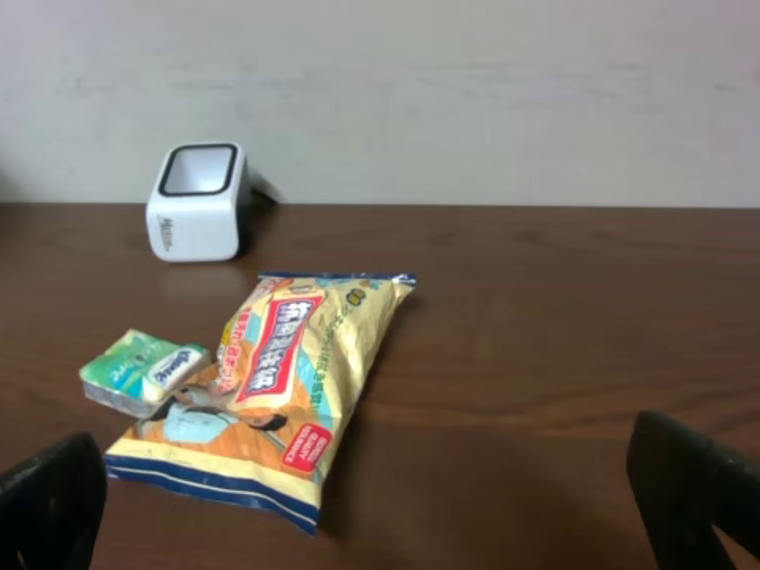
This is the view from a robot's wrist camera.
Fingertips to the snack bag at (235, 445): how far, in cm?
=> 17.6 cm
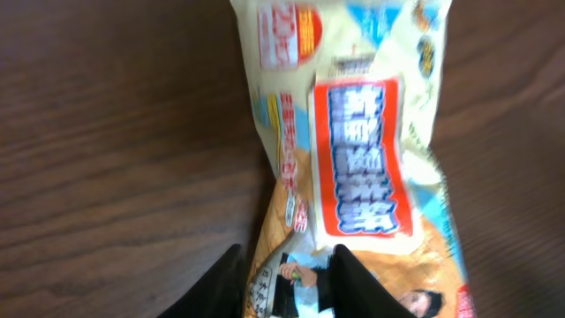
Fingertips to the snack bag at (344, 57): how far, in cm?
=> 9.3 cm
